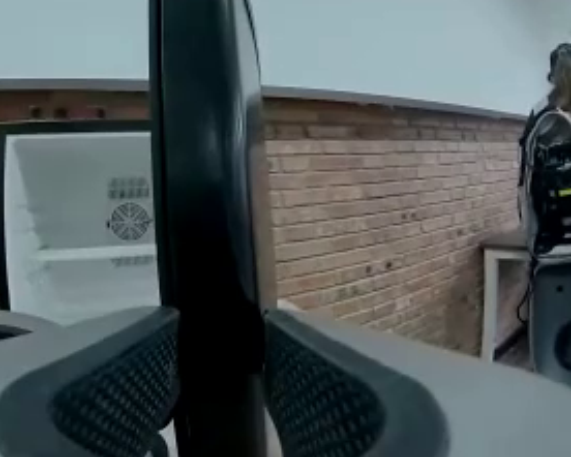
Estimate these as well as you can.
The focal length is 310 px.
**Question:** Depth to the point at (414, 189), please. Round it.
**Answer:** The depth at the point at (414, 189) is 132 cm.

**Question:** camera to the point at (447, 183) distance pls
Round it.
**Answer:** From the lens, the point at (447, 183) is about 143 cm away.

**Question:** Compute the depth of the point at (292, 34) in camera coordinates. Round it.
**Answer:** In camera coordinates, the point at (292, 34) has a depth of 89 cm.

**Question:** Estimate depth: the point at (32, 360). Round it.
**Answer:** The depth of the point at (32, 360) is 6 cm.

